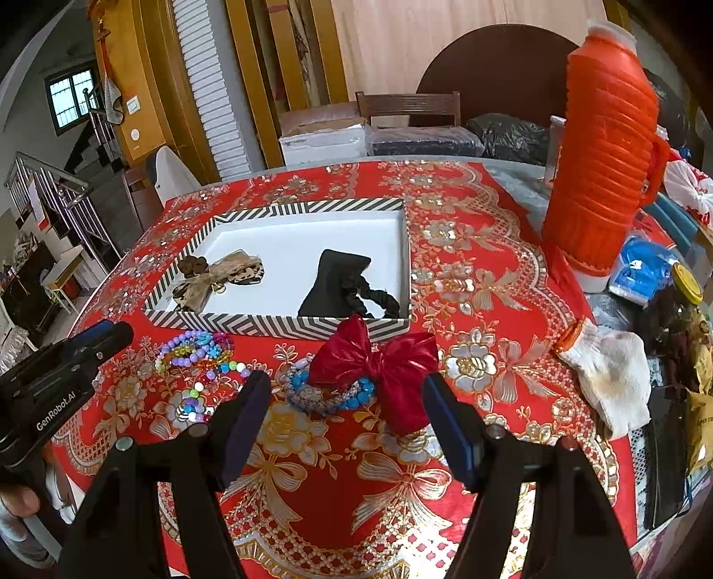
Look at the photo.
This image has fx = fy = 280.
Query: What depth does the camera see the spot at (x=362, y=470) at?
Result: 0.175 m
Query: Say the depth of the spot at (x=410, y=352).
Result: 0.205 m
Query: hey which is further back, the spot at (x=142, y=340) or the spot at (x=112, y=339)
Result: the spot at (x=142, y=340)
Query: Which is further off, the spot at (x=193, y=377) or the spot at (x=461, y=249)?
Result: the spot at (x=461, y=249)
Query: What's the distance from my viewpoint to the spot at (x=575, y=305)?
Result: 0.232 m
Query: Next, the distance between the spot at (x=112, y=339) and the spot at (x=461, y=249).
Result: 0.380 m
